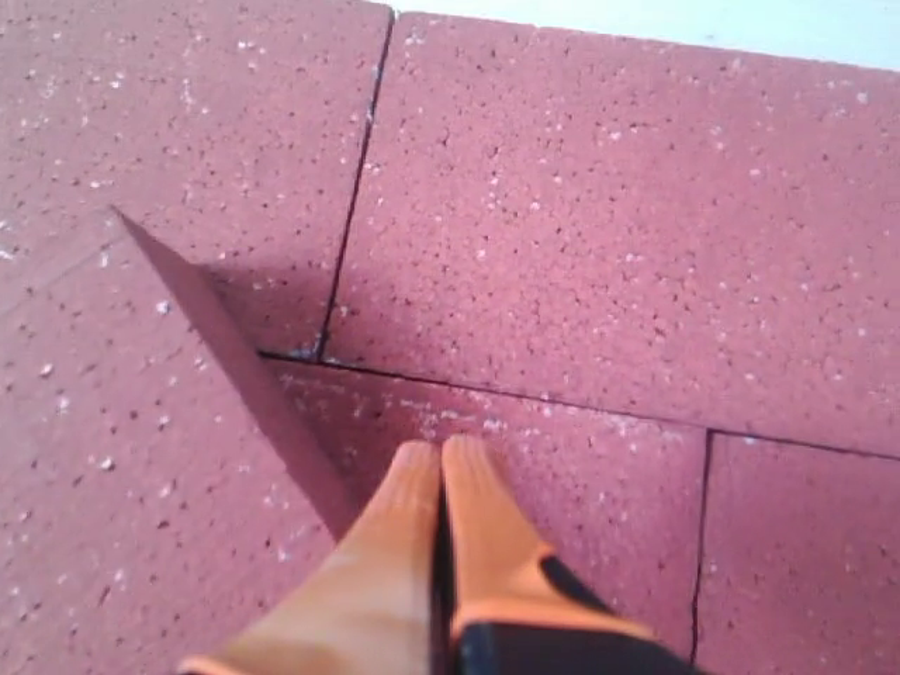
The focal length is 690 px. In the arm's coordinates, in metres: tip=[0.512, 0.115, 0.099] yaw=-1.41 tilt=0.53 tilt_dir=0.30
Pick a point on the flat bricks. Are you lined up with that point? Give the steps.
Flat bricks: at (633, 239)
Spot straight below the gripper: (461, 467)
Offset right in the picture ≈ 0.049 m
Offset up in the picture ≈ 0.067 m
Picture right, in the arm's axes = (cos(yaw), sin(yaw)) = (cos(-1.41), sin(-1.41)) = (0.160, -0.987)
Picture up, in the arm's axes = (-sin(yaw), cos(yaw)) = (0.987, 0.160)
Move = offset right * picture right + offset up * picture up = 0.049 * (0.160, -0.987) + 0.067 * (0.987, 0.160) = (0.074, -0.038) m
New position = tip + move = (0.512, 0.115) + (0.074, -0.038) = (0.586, 0.077) m
Length of the move = sqrt(0.074^2 + (-0.038)^2) = 0.083 m
Lined up (within 0.02 m)? 0.083 >= 0.02, so no
